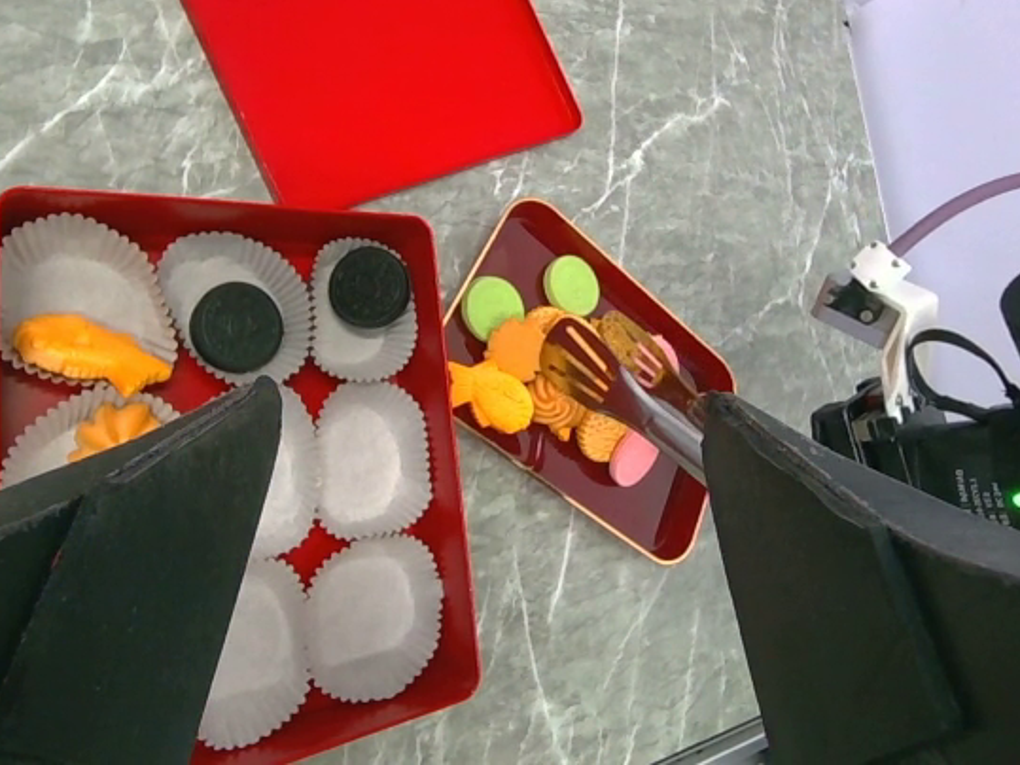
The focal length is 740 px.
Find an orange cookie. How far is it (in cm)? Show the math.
Pixel: (513, 347)
Edge pixels: (505, 372), (529, 323)
Size in the image = sqrt((529 - 505)^2 + (372 - 323)^2) = 55 px
True size: about 3.4 cm
Depth = focal length * true size / size in the image = 740 * 3.4 / 55 = 45.7 cm
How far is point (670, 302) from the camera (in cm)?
58.4
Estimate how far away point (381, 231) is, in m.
0.41
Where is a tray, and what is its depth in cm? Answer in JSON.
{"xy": [152, 220], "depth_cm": 34.5}
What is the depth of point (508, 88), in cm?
53.3
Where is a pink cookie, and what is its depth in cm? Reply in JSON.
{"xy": [627, 472], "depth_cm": 49.8}
